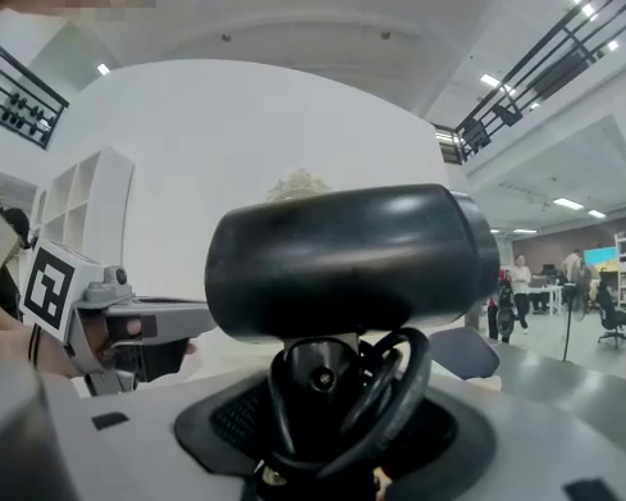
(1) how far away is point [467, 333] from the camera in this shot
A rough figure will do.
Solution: Roughly 75 cm.
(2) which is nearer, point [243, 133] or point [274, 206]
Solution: Point [274, 206].
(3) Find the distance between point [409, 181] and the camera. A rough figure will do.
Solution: Roughly 91 cm.
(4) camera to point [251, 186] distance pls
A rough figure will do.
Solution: Roughly 87 cm.
